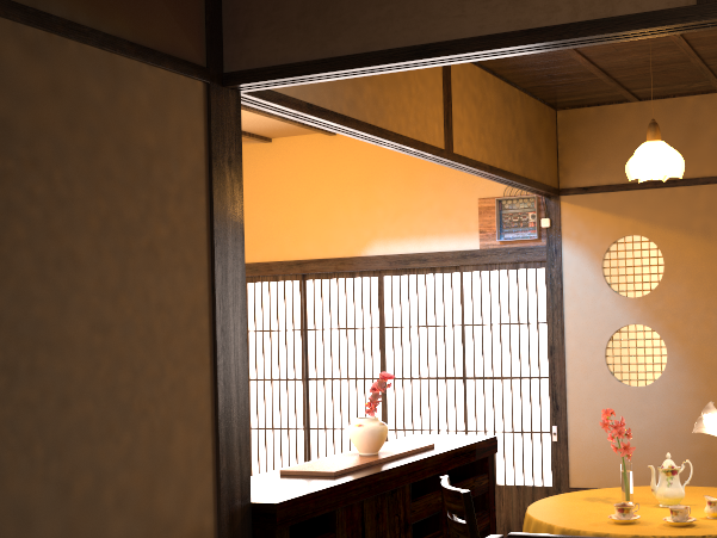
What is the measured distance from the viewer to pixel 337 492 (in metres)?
4.13

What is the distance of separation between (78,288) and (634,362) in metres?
6.95

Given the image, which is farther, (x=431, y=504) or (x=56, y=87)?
(x=431, y=504)

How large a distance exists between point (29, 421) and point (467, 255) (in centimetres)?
489

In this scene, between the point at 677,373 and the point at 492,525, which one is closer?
the point at 492,525

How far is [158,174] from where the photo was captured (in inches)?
137

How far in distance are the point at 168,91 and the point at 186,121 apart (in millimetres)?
122

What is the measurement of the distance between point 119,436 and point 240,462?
617 mm

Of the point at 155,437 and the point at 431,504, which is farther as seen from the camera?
the point at 431,504

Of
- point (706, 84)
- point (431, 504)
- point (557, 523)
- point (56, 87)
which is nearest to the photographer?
point (56, 87)

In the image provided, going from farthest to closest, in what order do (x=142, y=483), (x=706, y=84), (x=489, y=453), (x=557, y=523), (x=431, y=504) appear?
1. (x=706, y=84)
2. (x=489, y=453)
3. (x=431, y=504)
4. (x=557, y=523)
5. (x=142, y=483)

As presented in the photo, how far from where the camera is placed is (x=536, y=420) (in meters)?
9.05

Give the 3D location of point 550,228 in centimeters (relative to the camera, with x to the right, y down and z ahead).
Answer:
(133, -28, 722)

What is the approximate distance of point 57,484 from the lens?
3.02 meters

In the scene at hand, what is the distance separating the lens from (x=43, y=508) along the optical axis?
9.74 feet

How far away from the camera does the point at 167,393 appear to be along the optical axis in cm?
346

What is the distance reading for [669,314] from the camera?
6817 millimetres

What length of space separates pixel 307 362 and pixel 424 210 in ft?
4.96

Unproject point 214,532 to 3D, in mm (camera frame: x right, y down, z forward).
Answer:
(-487, 896, 3629)

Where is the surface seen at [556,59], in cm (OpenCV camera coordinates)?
(111, -117, 586)

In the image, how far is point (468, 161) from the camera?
5.76 meters

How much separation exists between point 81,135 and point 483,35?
4.12ft

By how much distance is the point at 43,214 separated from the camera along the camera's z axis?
9.95ft
